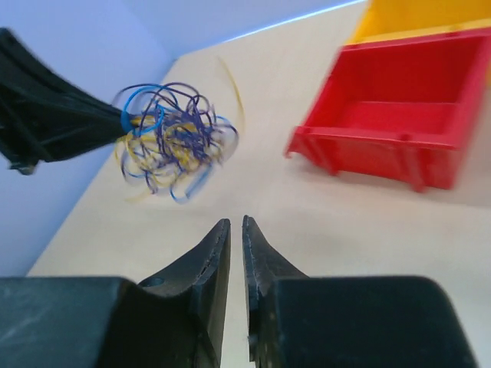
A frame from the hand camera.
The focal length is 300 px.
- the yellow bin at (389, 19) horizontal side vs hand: Right
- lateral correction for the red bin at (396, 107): Right
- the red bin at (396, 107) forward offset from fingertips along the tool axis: 0.202 m
